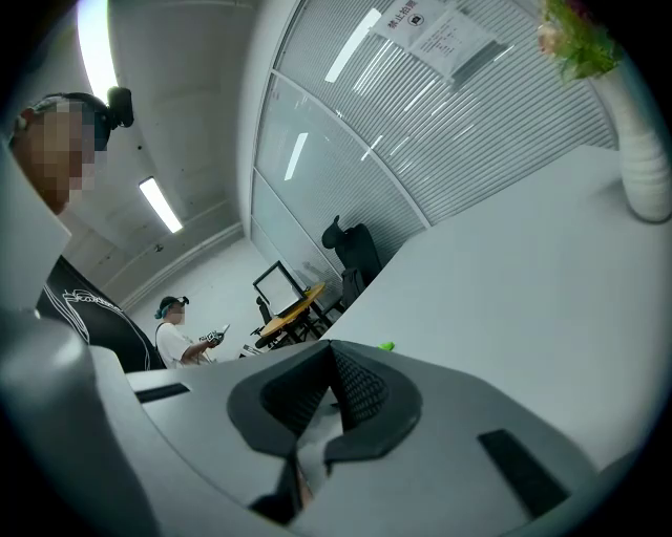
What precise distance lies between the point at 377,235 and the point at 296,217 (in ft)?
3.301

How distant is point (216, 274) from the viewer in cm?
323.1

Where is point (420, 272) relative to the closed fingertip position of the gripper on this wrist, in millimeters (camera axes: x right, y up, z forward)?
(297, 30, 387)

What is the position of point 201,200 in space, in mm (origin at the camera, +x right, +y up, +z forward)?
(-2941, 1429, 2756)

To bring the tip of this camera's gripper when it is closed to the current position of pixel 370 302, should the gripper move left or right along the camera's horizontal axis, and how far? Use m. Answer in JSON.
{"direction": "right", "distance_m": 0.142}

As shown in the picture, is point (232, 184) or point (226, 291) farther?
point (226, 291)

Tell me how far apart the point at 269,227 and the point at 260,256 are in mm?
1620

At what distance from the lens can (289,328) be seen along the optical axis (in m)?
1.771

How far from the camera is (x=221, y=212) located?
335.5 centimetres

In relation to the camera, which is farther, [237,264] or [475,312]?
[237,264]

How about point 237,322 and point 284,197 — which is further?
point 237,322

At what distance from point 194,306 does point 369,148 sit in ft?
13.854

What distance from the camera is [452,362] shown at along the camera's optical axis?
18.3cm

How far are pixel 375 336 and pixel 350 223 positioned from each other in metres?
1.010

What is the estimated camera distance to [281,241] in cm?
237.3

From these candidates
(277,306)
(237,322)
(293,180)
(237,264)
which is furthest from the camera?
(237,264)

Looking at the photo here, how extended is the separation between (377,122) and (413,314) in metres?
0.937

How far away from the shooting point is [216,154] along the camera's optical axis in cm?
216.9

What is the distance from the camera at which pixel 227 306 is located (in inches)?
123.53

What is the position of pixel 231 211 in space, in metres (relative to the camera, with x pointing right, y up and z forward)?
(-2.572, 1.357, 3.466)

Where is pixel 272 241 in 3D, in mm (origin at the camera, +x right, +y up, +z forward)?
(-1086, 416, 2676)

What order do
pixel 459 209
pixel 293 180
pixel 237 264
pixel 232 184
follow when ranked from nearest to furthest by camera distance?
pixel 459 209
pixel 293 180
pixel 232 184
pixel 237 264

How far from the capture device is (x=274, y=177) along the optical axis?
1.572m

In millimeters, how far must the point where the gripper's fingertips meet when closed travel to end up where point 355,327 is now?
417

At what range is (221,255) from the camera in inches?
133.24

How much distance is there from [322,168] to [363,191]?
1.274 feet

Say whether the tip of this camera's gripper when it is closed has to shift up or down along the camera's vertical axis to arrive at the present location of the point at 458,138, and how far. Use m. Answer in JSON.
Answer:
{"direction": "up", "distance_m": 0.611}
